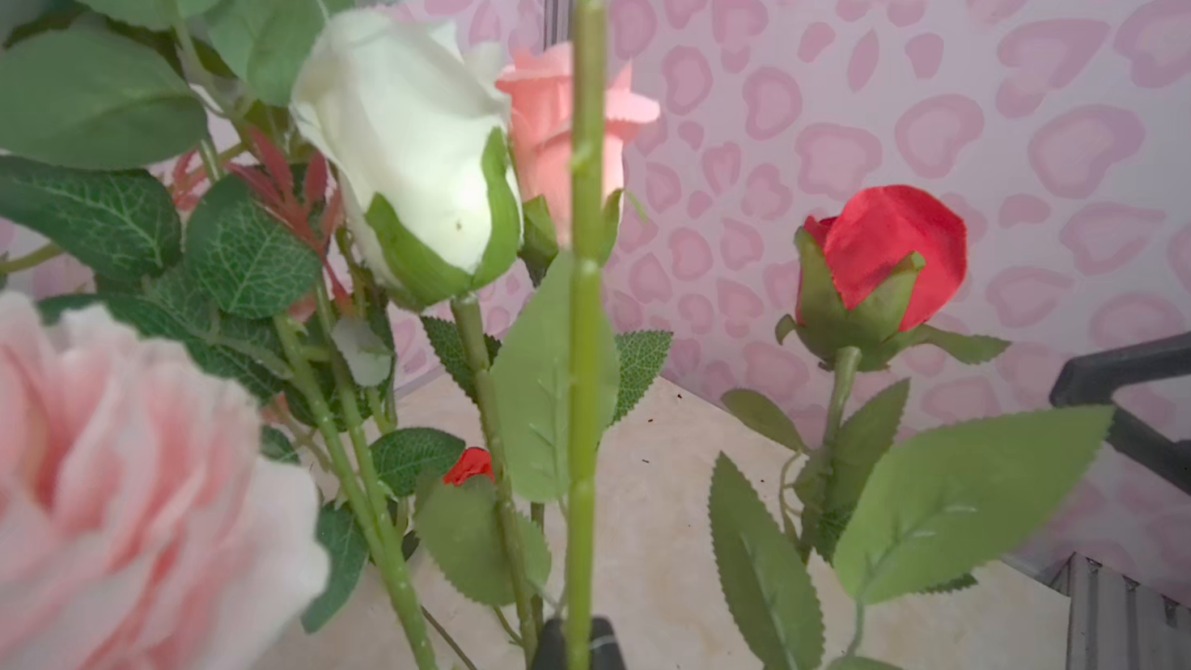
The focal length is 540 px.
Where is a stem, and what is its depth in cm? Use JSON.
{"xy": [467, 307], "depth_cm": 13.7}
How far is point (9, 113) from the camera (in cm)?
11.2
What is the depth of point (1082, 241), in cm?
48.8
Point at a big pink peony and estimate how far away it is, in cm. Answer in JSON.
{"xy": [68, 553], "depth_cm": 4.9}
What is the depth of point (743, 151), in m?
0.652
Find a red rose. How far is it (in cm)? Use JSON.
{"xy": [893, 222], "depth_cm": 19.3}
